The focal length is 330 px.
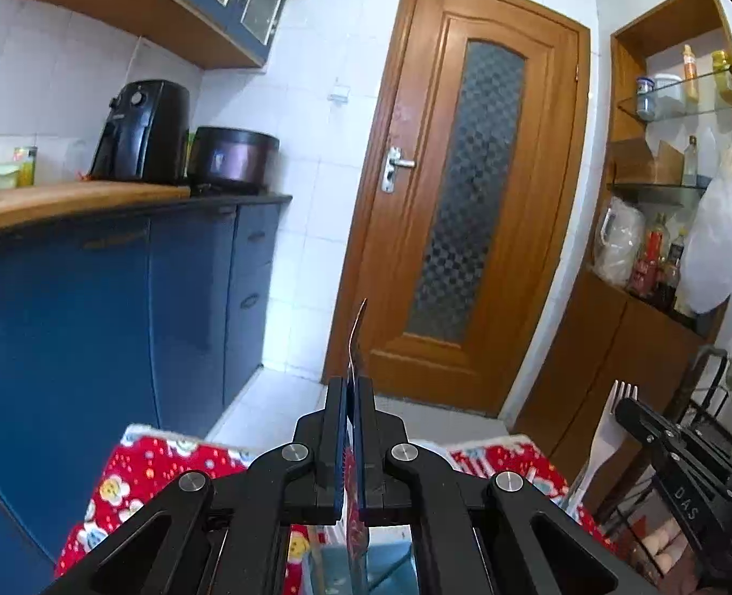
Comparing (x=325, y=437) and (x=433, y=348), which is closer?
(x=325, y=437)

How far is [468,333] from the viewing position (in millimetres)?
1366

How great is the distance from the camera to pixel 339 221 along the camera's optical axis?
128.0 centimetres

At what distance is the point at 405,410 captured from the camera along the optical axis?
142.3 centimetres

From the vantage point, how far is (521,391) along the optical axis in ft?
4.510

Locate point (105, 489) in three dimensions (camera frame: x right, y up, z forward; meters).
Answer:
(-0.264, -0.198, 0.219)

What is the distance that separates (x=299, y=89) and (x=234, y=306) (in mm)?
886

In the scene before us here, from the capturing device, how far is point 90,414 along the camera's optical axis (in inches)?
16.21

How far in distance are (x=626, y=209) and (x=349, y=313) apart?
3.853 ft

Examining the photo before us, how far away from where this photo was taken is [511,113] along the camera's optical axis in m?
1.096

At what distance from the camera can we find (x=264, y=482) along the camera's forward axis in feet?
0.213

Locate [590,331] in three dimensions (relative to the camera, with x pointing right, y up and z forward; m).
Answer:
(0.776, -0.116, 0.960)

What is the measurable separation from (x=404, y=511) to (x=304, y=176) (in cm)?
130.6

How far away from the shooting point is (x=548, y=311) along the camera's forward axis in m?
1.295

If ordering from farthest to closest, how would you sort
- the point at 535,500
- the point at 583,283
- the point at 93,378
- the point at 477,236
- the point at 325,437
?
the point at 477,236
the point at 583,283
the point at 93,378
the point at 325,437
the point at 535,500

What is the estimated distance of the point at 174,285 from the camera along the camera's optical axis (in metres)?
0.650

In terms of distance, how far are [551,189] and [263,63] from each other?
50.43 inches

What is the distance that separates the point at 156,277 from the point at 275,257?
2.539ft

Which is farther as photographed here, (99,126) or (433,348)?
(433,348)

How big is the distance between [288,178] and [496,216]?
83.8 cm

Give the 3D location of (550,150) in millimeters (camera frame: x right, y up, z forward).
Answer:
(757, 595, 1111)

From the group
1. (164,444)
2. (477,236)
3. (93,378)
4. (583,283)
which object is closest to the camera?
(164,444)

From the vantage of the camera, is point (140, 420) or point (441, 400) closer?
point (140, 420)
